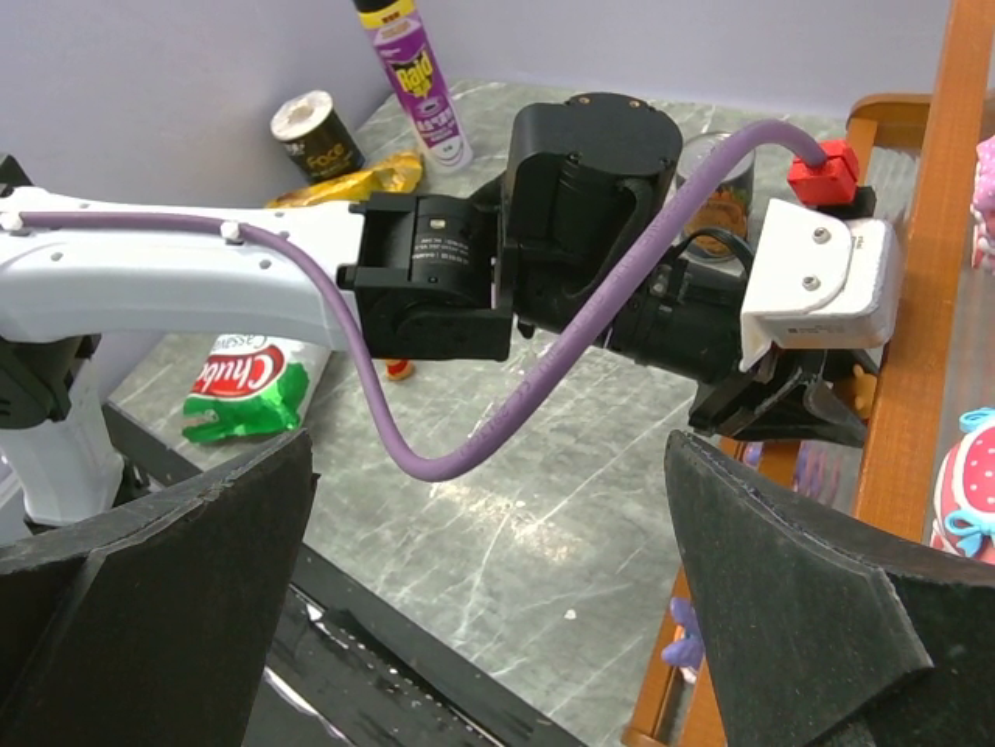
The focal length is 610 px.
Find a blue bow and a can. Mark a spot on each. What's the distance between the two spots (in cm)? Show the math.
Blue bow: at (961, 522), depth ~ 15.4 cm
Can: at (305, 125), depth ~ 84.4 cm
Offset in the image plane ~ 55.1 cm
Depth offset = 84.4 - 15.4 = 69.0 cm
Total distance = sqrt(offset in the image plane**2 + depth offset**2) = sqrt(55.1**2 + 69.0**2) = 88.3 cm
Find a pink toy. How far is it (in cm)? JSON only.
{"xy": [966, 483], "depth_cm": 15.6}
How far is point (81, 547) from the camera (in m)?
0.078
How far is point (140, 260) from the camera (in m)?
0.285
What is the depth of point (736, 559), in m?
0.102
